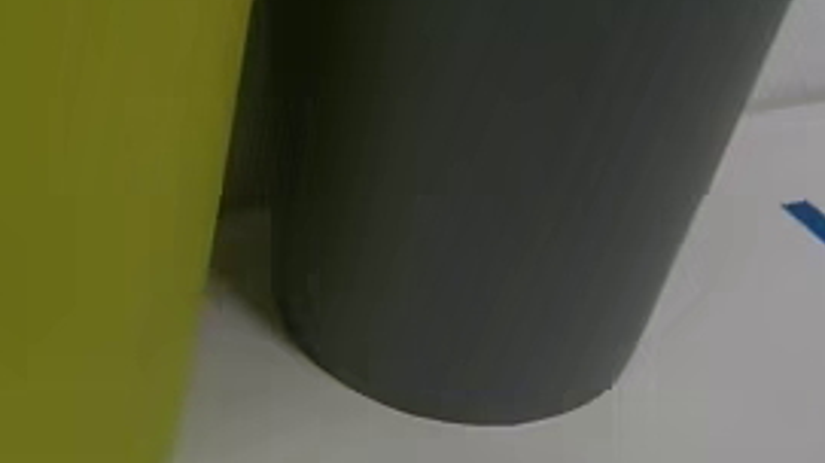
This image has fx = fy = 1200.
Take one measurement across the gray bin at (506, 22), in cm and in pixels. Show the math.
Real span ≈ 16.7 cm
Edges: (275, 59), (762, 59)
Span in pixels = 762 - 275 = 487 px
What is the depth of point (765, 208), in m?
0.62
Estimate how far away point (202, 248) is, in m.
0.38
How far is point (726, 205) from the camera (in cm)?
61.6
